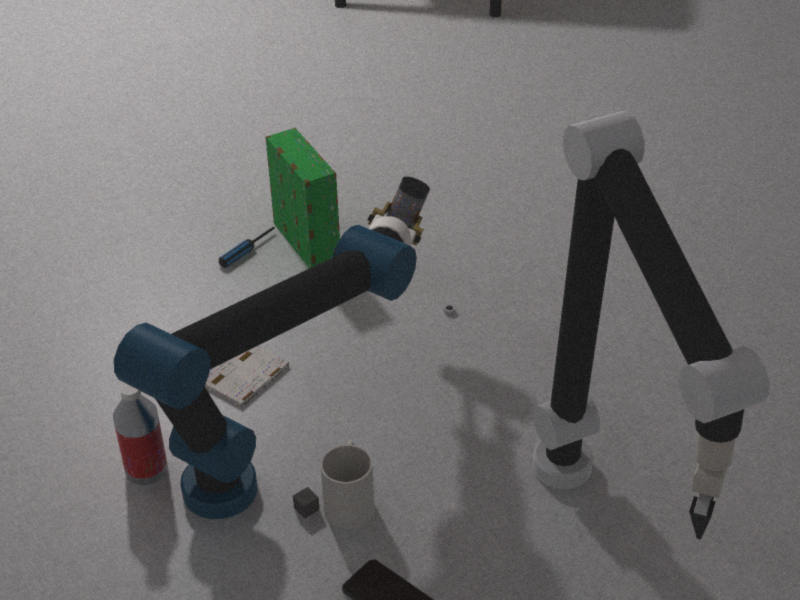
Could you check if the cube at (306, 502) is closer to the camera than 5m? Return a boolean. Answer: True
Estimate depth: the bottle at (409, 200). Answer: Roughly 2.24m
Estimate depth: point (84, 10). Answer: Roughly 3.28m
How much more remote from the camera is point (349, 90) than point (633, 374)? Answer: Roughly 0.70m
checking depth order, the screwdriver at (240, 250) or point (291, 523) nearer the camera? Answer: Point (291, 523)
